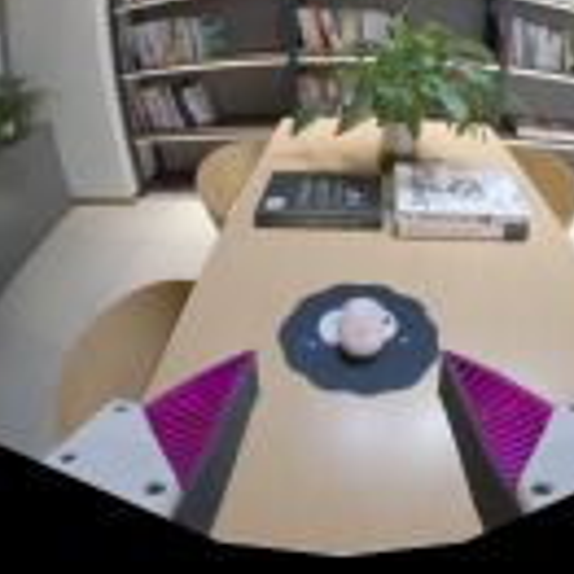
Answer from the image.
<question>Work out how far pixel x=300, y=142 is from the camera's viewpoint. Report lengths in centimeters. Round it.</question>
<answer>Roughly 105 centimeters.</answer>
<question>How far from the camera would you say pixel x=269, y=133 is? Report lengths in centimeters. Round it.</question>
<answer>211 centimeters or so.</answer>
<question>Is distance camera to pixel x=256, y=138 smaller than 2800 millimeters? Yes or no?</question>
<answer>Yes.</answer>
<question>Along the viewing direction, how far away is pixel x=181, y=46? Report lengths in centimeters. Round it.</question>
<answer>188 centimeters.</answer>
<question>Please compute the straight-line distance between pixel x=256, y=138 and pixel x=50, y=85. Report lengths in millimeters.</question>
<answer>Roughly 1539 millimeters.</answer>
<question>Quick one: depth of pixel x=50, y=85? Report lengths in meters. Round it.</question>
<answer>It's about 1.95 meters away.</answer>
